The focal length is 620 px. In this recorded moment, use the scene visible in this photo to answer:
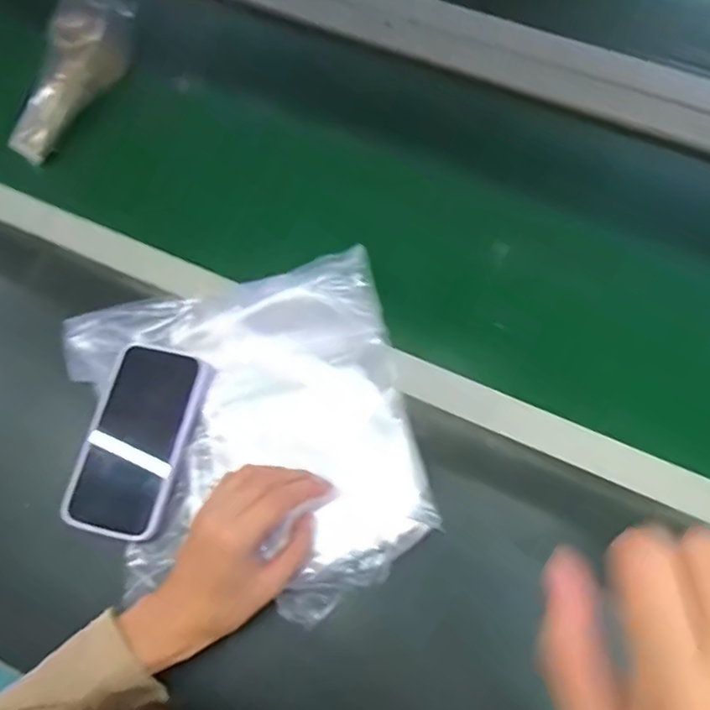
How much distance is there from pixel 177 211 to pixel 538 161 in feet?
1.820

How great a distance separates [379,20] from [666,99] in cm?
46.6

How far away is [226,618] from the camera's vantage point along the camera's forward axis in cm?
41.4

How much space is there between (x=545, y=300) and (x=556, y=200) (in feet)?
0.522

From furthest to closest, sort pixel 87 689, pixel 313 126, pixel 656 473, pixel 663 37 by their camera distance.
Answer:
pixel 663 37 → pixel 313 126 → pixel 656 473 → pixel 87 689

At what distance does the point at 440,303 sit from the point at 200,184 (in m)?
0.456

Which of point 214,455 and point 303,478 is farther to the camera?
point 214,455

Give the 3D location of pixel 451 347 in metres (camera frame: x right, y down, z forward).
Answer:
(0.160, -0.012, 1.040)

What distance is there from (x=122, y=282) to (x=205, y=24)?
266mm

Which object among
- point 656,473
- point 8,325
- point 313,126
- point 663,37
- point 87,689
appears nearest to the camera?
point 87,689

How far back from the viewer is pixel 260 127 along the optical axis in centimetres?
71.9

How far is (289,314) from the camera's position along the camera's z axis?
507 millimetres

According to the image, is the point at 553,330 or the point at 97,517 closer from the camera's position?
the point at 97,517

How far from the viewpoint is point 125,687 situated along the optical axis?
1.303ft

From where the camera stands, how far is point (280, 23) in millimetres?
663

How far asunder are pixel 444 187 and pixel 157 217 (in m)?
0.440

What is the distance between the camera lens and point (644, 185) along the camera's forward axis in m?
0.968

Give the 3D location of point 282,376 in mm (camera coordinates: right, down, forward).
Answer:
(-59, 17, 510)

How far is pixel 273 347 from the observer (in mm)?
509

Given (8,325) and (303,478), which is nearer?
(303,478)

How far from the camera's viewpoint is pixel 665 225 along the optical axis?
3.203ft

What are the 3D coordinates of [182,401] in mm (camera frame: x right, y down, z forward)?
(-137, 37, 496)

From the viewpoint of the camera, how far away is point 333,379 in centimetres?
50.8
